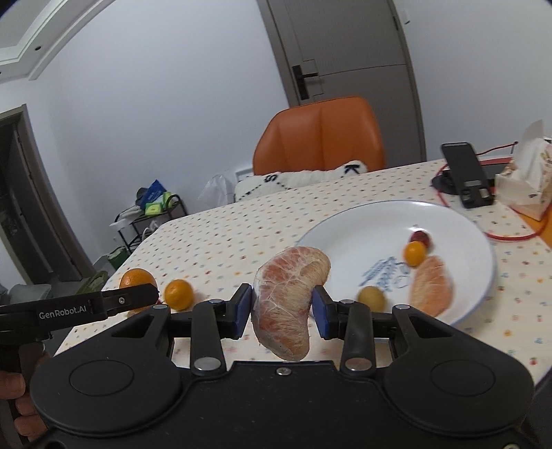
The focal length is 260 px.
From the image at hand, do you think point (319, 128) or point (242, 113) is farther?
point (242, 113)

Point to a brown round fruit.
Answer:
[372, 297]

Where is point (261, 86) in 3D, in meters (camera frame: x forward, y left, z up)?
(1.509, 0.148, 0.931)

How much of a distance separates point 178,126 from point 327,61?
113.2 centimetres

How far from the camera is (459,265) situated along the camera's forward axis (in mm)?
210

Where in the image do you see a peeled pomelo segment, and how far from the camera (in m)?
(288,300), 0.124 m

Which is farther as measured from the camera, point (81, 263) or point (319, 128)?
point (81, 263)

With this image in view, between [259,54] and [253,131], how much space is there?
547 mm

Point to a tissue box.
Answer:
(524,180)

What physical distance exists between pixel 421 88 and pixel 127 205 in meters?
2.510

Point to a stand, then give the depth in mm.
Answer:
(465,180), 316 mm

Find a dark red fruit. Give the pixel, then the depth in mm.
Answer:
[420, 237], 250 mm

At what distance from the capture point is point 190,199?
194.5cm

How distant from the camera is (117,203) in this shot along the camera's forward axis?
2.008 metres

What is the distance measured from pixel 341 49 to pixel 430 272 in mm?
1649

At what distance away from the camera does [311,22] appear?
1251 mm

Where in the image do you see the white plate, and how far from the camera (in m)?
[348,231], 0.306 m

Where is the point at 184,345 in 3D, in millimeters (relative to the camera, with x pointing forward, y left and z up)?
(240, 106, -125)

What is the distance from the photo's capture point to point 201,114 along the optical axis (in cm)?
161.8

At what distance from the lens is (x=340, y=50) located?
1.335m

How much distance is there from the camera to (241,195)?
870 mm

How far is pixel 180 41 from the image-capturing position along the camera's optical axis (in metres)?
1.344

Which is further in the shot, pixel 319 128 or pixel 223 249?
pixel 319 128
